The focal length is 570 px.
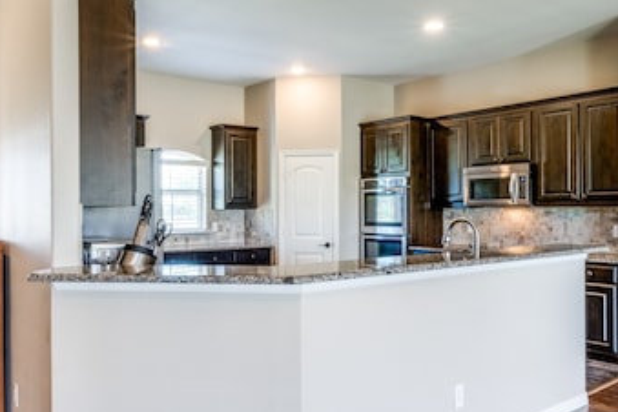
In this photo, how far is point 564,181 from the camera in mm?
5349

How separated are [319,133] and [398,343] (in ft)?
14.4

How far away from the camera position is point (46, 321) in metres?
2.46

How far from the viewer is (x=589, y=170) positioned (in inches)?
204

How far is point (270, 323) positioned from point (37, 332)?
1.14m

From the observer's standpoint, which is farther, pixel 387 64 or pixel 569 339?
pixel 387 64

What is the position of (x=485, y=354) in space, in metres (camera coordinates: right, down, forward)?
(0.97, 0.82, 3.14)

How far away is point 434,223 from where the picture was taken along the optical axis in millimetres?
6590

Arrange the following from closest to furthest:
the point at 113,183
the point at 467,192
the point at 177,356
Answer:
the point at 177,356 → the point at 113,183 → the point at 467,192

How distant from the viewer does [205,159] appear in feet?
22.7

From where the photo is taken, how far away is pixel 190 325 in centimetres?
232

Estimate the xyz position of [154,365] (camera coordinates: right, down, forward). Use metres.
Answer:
(-0.65, 0.66, 2.33)

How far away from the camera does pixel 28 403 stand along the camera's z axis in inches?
107

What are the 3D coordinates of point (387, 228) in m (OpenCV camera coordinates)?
(0.89, 0.27, 6.53)

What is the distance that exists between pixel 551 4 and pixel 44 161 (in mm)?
3963

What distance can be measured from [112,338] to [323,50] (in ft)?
13.5

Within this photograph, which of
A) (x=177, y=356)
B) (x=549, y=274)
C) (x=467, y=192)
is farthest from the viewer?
(x=467, y=192)

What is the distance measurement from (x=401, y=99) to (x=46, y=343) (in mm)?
5721

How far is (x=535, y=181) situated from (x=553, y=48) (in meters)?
1.38

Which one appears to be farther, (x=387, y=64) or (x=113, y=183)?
(x=387, y=64)

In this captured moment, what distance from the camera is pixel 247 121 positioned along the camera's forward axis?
7.30 metres

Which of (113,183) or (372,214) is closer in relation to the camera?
(113,183)

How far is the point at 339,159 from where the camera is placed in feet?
22.1
